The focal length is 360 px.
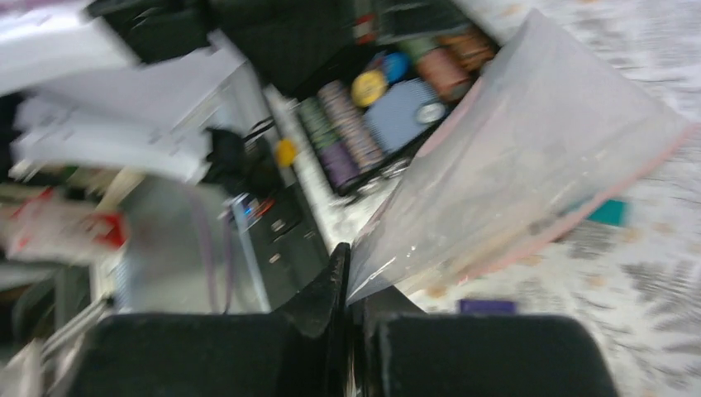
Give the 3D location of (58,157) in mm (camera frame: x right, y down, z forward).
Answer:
(-330, -50, 395)

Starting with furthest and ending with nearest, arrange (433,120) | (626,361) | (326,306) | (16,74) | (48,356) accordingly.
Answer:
(48,356)
(433,120)
(626,361)
(16,74)
(326,306)

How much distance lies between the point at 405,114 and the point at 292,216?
0.787ft

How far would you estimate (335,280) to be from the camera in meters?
0.097

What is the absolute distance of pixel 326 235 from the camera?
0.547m

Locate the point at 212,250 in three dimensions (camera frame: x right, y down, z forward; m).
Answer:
(-0.262, 0.088, 0.657)

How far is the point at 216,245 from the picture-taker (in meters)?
0.656

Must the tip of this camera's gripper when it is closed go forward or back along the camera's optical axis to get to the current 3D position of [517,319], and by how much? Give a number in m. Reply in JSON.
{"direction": "back", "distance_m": 0.116}

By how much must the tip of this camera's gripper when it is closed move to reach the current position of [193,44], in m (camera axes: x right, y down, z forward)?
(-0.136, -0.153, 0.153)

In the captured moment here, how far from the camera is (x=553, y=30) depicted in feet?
1.485

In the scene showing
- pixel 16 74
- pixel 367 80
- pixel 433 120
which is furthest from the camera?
pixel 367 80

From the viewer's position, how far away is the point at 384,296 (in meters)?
0.087

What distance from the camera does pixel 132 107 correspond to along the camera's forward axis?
754mm

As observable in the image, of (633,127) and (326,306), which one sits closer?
(326,306)

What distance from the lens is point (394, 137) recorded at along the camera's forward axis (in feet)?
1.627

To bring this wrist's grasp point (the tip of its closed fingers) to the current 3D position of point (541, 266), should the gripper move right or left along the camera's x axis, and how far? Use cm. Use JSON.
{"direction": "right", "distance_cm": 21.0}

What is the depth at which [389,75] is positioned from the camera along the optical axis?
21.27 inches

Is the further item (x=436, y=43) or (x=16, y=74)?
(x=436, y=43)

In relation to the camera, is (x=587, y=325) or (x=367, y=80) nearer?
(x=587, y=325)

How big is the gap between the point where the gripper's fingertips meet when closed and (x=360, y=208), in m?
0.381

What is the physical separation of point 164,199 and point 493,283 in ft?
2.233

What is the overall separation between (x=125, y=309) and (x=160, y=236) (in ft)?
0.566

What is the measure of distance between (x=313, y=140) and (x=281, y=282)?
0.746 ft

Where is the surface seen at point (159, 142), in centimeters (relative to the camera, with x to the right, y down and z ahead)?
(-24.6, -7.6, 44.9)

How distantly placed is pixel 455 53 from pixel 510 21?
9.5cm

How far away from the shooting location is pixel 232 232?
0.643 metres

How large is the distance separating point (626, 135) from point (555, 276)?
173mm
